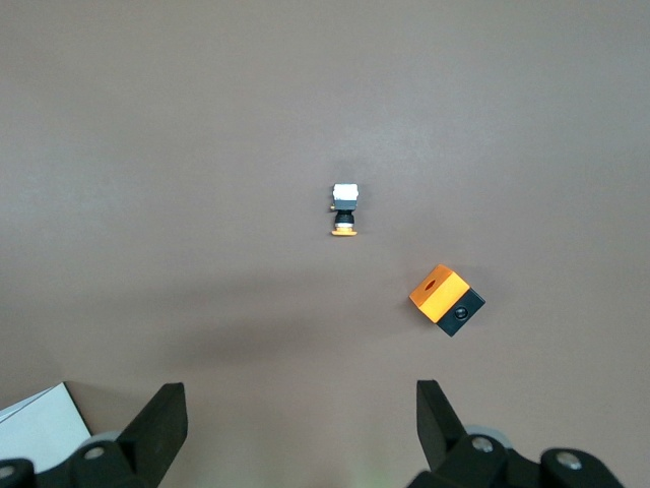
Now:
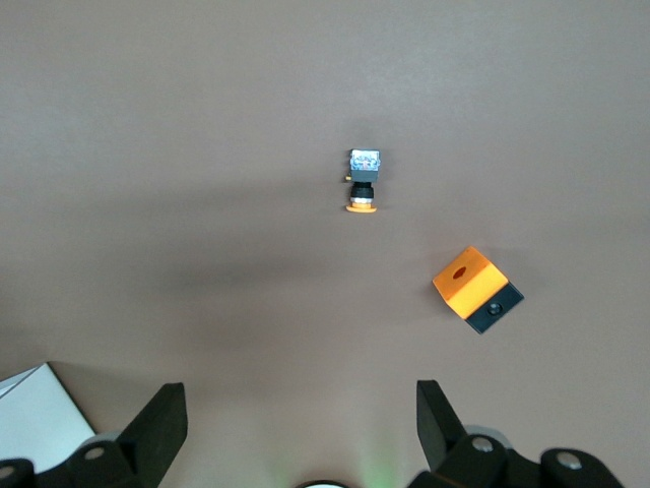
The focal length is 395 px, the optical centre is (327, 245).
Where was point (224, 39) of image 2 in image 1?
[233, 101]
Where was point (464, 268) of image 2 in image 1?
[434, 281]
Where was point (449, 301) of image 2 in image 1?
[421, 307]
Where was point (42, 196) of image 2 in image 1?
[75, 228]
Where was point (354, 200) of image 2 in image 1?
[338, 225]
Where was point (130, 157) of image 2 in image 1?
[152, 194]
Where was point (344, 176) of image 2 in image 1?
[329, 206]
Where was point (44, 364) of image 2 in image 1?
[60, 384]
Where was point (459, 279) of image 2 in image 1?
[429, 289]
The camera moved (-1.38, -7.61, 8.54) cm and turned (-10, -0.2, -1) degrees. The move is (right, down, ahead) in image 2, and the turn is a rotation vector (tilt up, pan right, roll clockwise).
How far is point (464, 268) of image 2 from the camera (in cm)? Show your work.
In image 1: (434, 281)
Lens distortion: small
Without the rotation = (434, 281) rotated by (10, 0.2, 1) degrees = (435, 214)
Parallax in y = 214 − 268 = -54 px
Pixels from centre = 214 − 245 = -31 px
Depth = (focal length × move down − pixels from centre × move ahead) ÷ parallax = (395 × (-7.61) − (-31) × 8.54) ÷ (-54) = (-3005.95 − (-264.74)) ÷ (-54) = -2741.21 ÷ (-54) = 50.8 cm
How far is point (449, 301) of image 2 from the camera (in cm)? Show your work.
In image 1: (421, 307)
Lens distortion: small
Without the rotation = (421, 307) rotated by (10, 0.2, 1) degrees = (421, 239)
Parallax in y = 239 − 301 = -62 px
Pixels from centre = 239 − 245 = -6 px
Depth = (focal length × move down − pixels from centre × move ahead) ÷ parallax = (395 × (-7.61) − (-6) × 8.54) ÷ (-62) = (-3005.95 − (-51.24)) ÷ (-62) = -2954.71 ÷ (-62) = 47.7 cm
